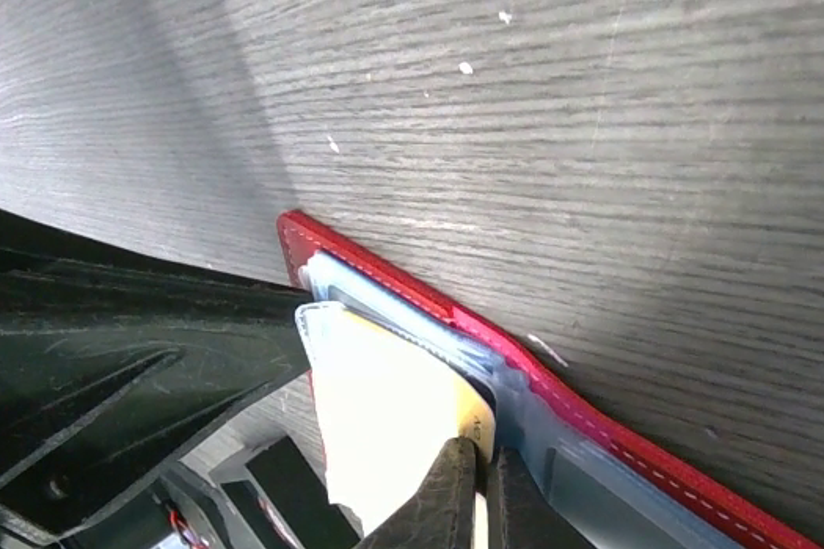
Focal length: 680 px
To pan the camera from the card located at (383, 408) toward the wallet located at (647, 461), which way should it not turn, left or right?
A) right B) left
B)
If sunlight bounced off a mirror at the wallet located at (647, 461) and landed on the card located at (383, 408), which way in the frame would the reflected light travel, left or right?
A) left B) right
A)
